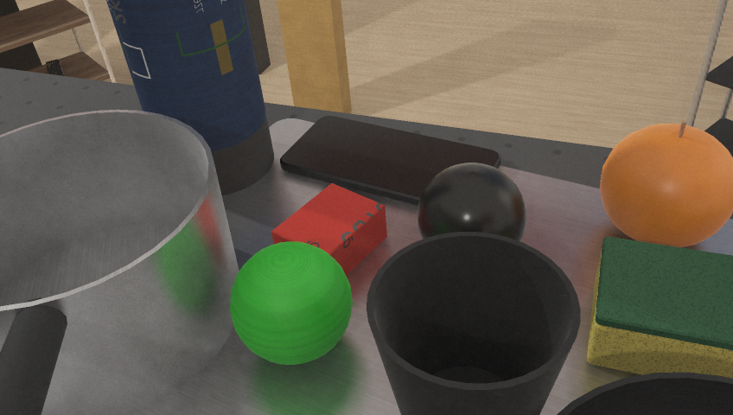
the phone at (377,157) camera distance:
51.1 cm
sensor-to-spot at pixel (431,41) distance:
262.9 cm
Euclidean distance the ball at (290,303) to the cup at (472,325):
9.5 cm
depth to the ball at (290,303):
33.3 cm
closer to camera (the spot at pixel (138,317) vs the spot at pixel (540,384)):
The spot at pixel (540,384)
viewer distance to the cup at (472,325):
34.6 cm
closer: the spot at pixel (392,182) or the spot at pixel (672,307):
The spot at pixel (672,307)
